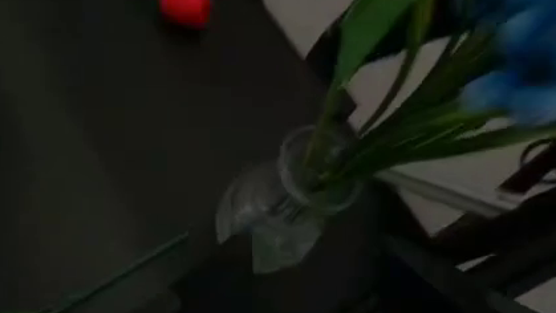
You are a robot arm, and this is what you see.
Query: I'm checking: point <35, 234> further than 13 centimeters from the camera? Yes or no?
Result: yes
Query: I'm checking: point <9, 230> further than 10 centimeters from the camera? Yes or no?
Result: yes
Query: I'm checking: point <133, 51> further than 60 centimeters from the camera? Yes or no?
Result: no
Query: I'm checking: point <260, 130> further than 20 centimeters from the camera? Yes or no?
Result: yes
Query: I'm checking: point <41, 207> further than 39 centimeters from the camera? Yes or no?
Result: no
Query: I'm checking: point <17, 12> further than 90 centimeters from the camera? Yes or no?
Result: no
